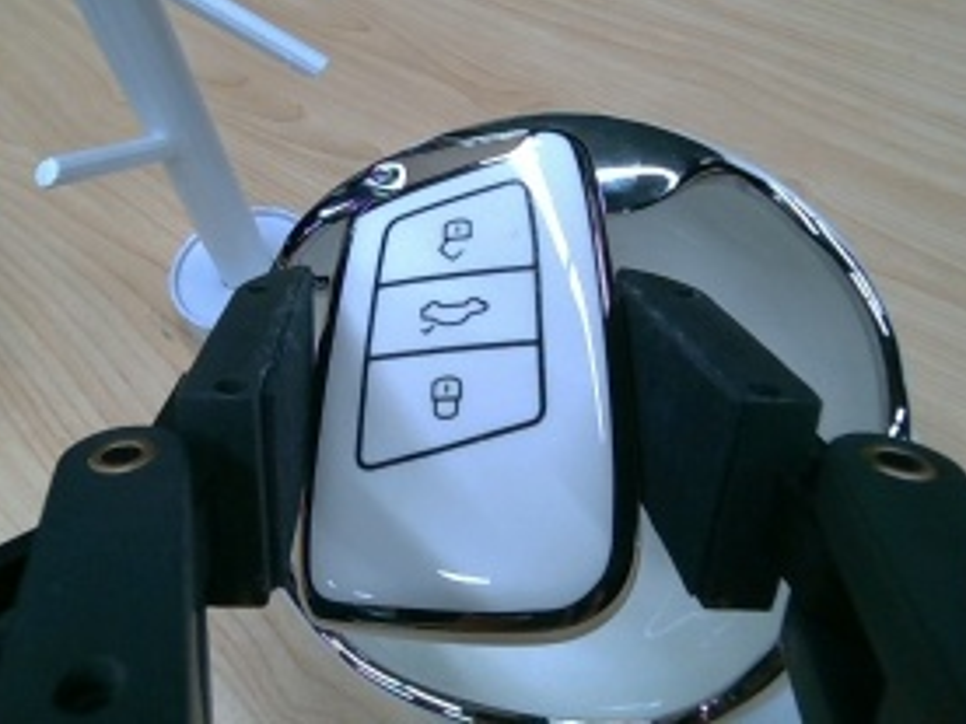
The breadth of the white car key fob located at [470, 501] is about 0.038 m.
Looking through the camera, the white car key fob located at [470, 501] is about 0.090 m away.
